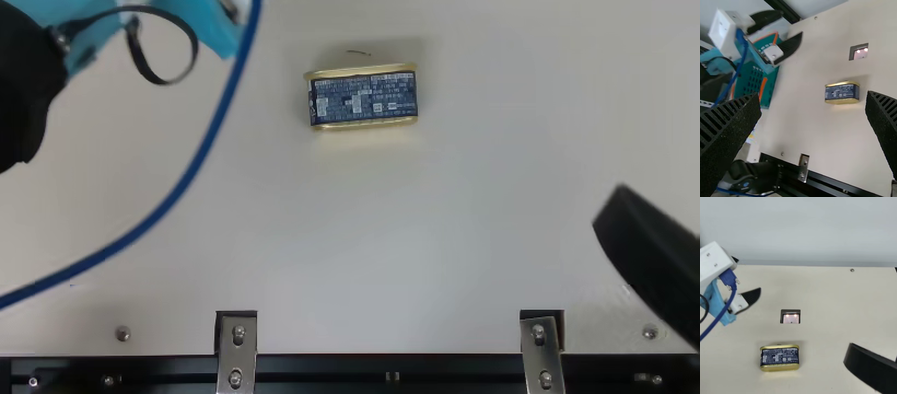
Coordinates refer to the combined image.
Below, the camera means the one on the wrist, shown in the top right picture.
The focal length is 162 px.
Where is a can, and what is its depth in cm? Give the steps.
Location: (842, 93)
Edge pixels: (824, 92), (859, 92)
Apparent size = 859 - 824 = 35 px
Actual size: about 9.7 cm
Depth = focal length * actual size / apparent size = 162 * 9.7 / 35 = 44.9 cm
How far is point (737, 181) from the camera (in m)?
0.457
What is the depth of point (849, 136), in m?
0.442
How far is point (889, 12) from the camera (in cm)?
47.3
